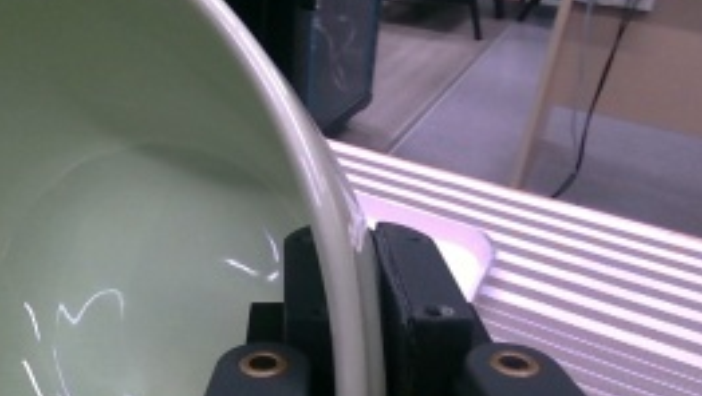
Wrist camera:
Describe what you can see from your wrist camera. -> A black two-fingered gripper is closed around the rim of a glossy, pale green bowl that fills the left side of the view. Behind it are a white or pale pink tray-like object and a surface with light and dark stripes. Further back there is a floor, a dark panel-like object and a black cable hanging by a brownish panel.
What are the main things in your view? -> Green bowl, black gripper fingers, pale tray-like object, striped surface, black cable, floor.
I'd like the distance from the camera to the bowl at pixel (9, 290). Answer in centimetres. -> 16.1
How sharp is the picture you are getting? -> It is somewhat soft and grainy, with bright reflections on the glossy surfaces.
